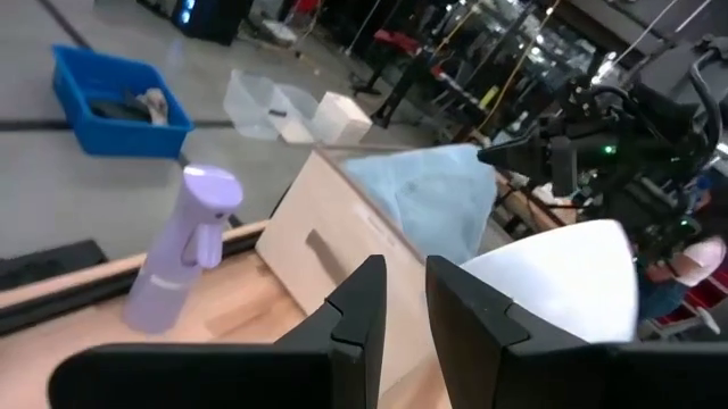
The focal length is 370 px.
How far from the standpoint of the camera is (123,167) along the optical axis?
176.5 centimetres

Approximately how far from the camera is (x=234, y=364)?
34 mm

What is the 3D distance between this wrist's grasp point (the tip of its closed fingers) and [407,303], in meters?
0.35

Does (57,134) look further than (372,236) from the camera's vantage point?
Yes

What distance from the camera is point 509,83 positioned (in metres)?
4.57

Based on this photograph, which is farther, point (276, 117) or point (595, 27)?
point (595, 27)

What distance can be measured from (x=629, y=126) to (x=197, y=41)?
377.6 cm

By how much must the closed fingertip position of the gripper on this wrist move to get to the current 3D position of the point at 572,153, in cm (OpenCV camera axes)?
(19.0, -7.3, 24.8)

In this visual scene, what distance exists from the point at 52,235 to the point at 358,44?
4871 mm

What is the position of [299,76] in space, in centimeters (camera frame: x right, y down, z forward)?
(-77.3, -150.7, 419.0)

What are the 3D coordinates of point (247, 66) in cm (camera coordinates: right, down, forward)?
(-116.8, -138.5, 356.6)

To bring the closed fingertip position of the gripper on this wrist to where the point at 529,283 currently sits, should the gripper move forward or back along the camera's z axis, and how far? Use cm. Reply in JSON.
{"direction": "forward", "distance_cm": 7.9}

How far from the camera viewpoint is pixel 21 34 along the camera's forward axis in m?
2.05

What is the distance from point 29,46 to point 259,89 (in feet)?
4.20

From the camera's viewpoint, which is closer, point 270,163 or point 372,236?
point 372,236

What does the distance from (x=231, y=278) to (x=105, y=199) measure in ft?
4.68

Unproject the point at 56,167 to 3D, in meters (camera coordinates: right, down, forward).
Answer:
(-1.327, -0.176, 1.554)

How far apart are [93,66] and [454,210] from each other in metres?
2.19

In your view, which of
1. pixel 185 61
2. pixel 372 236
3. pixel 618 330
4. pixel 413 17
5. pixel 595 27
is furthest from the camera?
pixel 413 17

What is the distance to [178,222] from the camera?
0.33m

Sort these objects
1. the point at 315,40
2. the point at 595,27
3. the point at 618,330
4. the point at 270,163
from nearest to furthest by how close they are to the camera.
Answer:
the point at 618,330
the point at 270,163
the point at 595,27
the point at 315,40

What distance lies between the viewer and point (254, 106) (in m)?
2.53

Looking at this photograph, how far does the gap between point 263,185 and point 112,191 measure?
832mm

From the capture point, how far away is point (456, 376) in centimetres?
7.7

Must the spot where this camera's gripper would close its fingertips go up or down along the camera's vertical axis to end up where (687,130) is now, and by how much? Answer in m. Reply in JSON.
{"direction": "up", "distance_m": 0.089}

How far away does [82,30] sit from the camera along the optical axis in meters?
2.42

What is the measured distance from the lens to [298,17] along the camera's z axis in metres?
5.09
